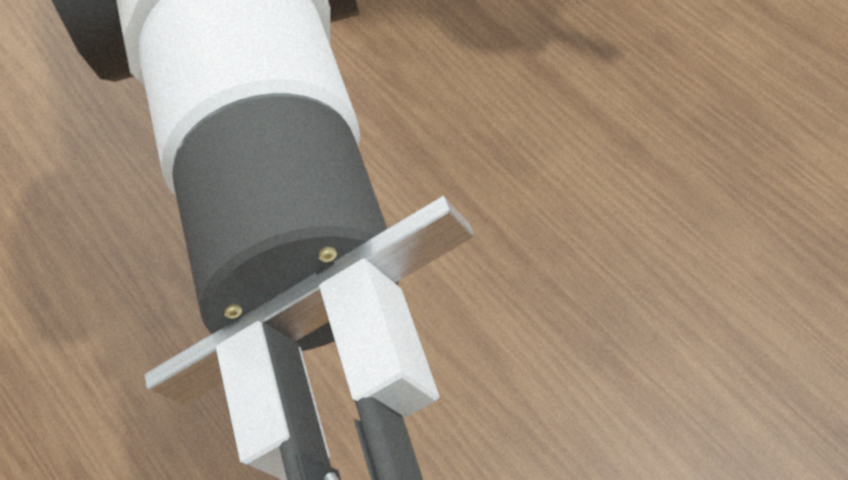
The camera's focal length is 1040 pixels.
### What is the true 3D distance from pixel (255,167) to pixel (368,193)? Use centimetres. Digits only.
3.6

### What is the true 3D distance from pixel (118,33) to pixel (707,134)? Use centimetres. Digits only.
34.5

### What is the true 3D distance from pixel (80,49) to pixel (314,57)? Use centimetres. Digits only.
11.0

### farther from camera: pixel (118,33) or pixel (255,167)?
pixel (118,33)

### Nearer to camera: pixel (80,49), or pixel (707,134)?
pixel (80,49)

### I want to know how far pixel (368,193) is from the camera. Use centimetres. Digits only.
31.9

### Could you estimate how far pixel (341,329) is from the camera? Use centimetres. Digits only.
28.9

